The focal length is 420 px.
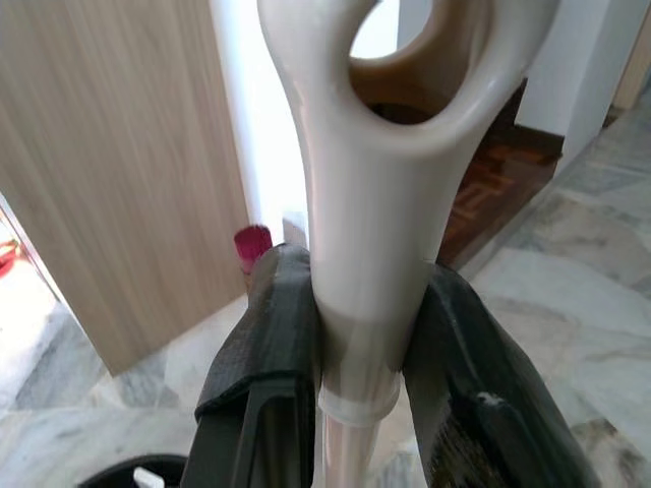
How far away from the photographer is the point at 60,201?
31.15 inches

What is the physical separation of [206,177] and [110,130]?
238mm

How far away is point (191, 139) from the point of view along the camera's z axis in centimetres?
92.4

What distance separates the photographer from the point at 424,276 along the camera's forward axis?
6.8 cm

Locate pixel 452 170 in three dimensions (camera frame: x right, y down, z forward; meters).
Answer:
(0.017, -0.010, 0.058)

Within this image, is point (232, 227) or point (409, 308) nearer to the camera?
point (409, 308)

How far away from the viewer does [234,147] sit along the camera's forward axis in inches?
39.80

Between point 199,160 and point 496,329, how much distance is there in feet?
3.152

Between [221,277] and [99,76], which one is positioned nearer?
[99,76]

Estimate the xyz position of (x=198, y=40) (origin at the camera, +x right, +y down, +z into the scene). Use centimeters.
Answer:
(-26.7, -42.1, 85.3)

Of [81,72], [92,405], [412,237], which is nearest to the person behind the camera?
[412,237]

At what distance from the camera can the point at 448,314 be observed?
0.071 m

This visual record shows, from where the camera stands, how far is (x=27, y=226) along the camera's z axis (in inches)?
30.38

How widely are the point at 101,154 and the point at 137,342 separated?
1.563 feet

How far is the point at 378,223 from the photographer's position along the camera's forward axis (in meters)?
0.060

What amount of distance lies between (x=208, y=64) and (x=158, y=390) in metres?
0.757

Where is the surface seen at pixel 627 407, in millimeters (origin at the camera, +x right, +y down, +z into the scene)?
(658, 361, 907)

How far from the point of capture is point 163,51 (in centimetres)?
81.5

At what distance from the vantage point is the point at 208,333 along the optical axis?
1.124 metres

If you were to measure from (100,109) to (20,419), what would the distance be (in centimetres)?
72.7

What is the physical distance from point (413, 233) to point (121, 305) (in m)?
1.030

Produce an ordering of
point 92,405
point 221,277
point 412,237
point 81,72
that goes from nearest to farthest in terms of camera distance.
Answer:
point 412,237
point 81,72
point 92,405
point 221,277

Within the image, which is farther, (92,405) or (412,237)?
(92,405)
